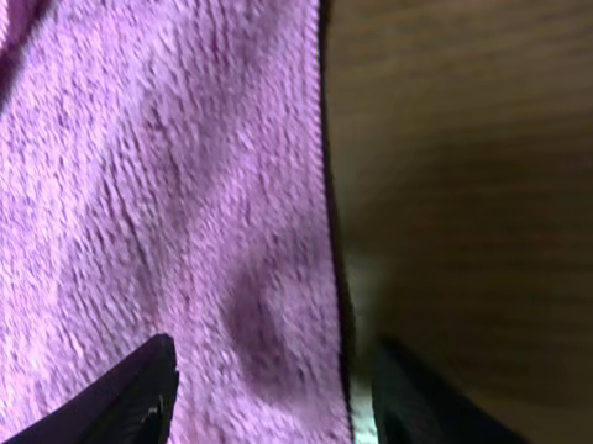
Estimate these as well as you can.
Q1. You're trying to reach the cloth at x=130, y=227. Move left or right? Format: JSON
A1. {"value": "left"}

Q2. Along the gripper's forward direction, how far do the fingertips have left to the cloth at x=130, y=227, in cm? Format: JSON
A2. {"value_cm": 4.2}

